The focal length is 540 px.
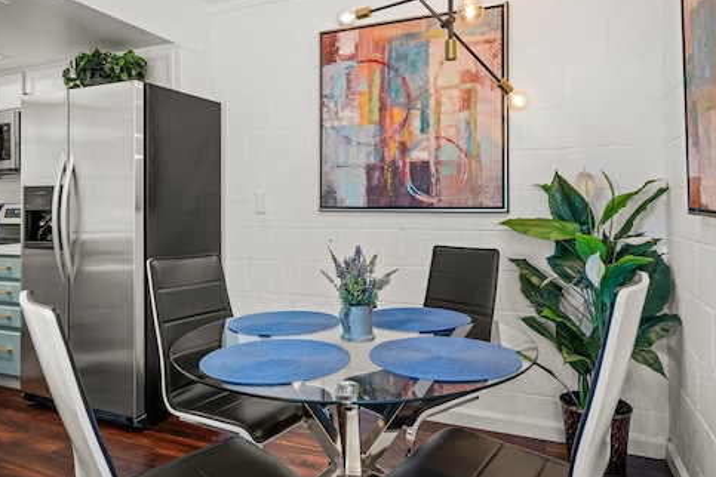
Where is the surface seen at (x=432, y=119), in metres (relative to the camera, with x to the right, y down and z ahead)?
(0.43, -0.70, 3.13)

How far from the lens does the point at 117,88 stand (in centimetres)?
302

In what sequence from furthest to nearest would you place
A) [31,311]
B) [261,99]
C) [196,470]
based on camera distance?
[261,99] → [196,470] → [31,311]

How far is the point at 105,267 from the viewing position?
309cm

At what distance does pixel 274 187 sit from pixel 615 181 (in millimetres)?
2063

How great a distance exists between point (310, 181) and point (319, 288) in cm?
70

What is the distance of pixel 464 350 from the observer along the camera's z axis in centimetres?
166

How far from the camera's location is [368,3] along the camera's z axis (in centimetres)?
331

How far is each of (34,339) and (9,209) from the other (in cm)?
373

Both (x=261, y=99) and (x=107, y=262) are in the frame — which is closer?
(x=107, y=262)

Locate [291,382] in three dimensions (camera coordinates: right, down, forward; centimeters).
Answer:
(-17, 38, 140)

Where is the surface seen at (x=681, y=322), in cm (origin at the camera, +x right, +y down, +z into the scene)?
(142, 37, 240)

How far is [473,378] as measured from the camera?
143 centimetres

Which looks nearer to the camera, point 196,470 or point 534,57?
point 196,470

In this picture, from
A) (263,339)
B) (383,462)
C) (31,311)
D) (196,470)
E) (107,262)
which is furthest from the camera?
(107,262)

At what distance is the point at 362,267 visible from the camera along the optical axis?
182 cm

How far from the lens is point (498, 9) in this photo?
2955 mm

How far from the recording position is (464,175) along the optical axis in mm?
3065

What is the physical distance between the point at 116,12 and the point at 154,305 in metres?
1.93

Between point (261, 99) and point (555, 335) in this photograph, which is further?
point (261, 99)

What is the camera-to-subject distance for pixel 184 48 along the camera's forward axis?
3588 millimetres

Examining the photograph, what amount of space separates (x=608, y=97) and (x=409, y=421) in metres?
1.95

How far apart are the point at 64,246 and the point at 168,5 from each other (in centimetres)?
167
